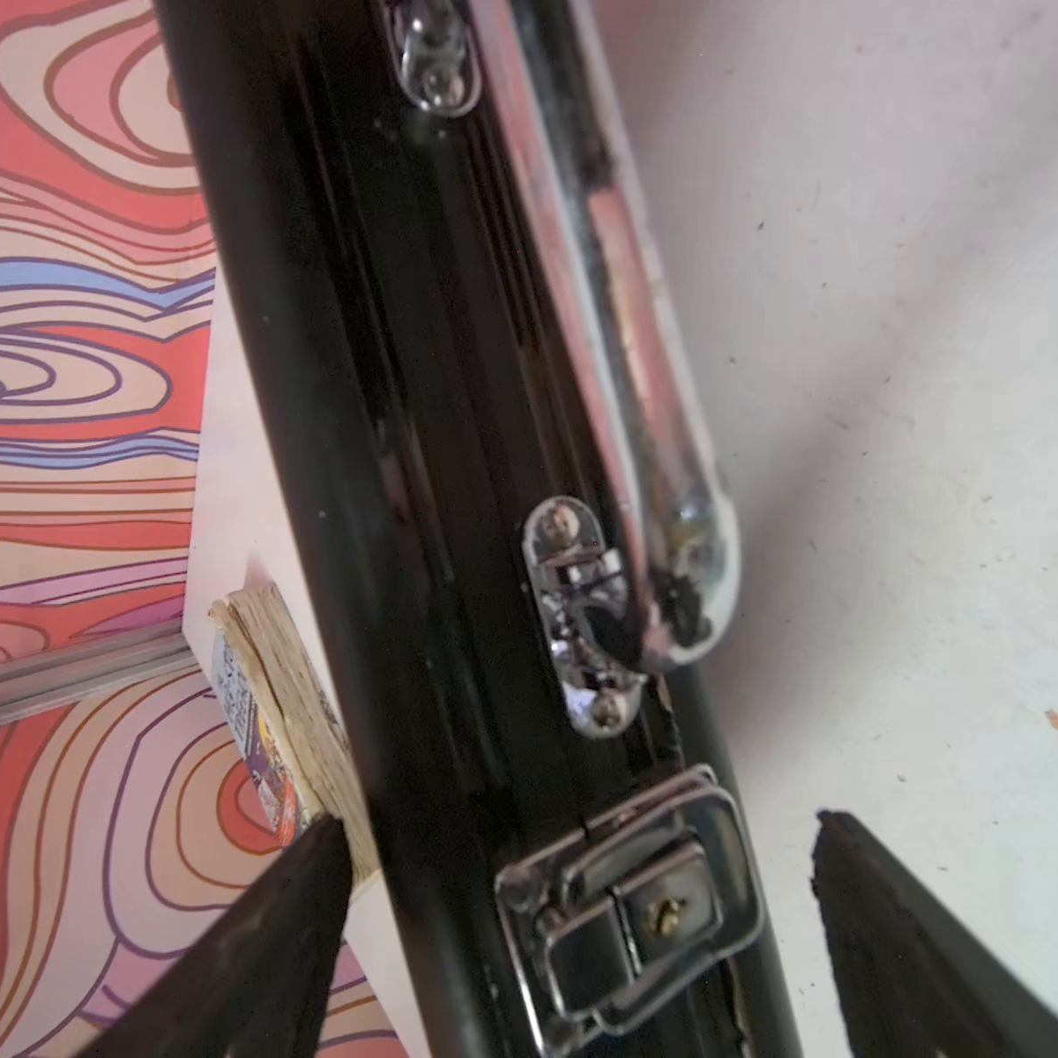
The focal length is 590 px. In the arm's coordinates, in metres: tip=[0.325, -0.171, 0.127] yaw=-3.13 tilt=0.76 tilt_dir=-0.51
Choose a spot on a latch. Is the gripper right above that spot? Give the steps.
Latch: at (630, 905)
Going straight down, the gripper lands at: (571, 855)
Error right in the picture ≈ 0.011 m
Error up in the picture ≈ -0.003 m
Picture right, in the arm's axes = (cos(yaw), sin(yaw)) = (cos(-3.13), sin(-3.13)) = (-1.000, -0.012)
Picture up, in the arm's axes = (-sin(yaw), cos(yaw)) = (0.012, -1.000)
Move = error right * picture right + error up * picture up = 0.011 * (-1.000, -0.012) + (-0.003) * (0.012, -1.000) = (-0.011, 0.003) m
New position = tip + move = (0.325, -0.171) + (-0.011, 0.003) = (0.314, -0.168) m
Distance to move = sqrt((-0.011)^2 + 0.003^2) = 0.011 m
Lined up (within 0.02 m)? 0.011 < 0.02, so yes
